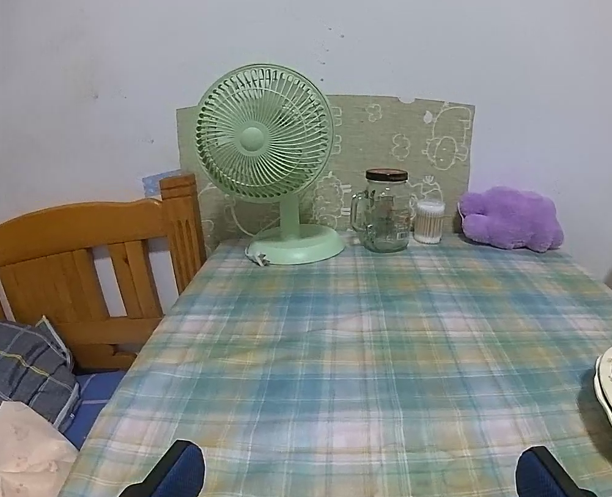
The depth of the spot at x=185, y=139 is 29 in.
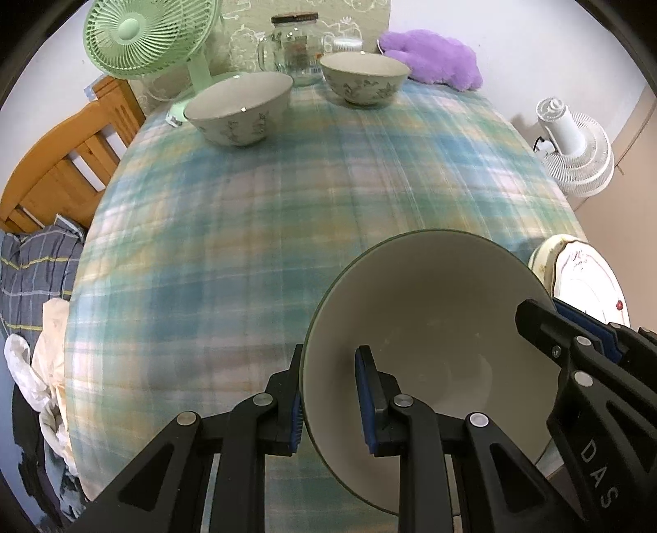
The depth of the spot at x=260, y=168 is 10 in.
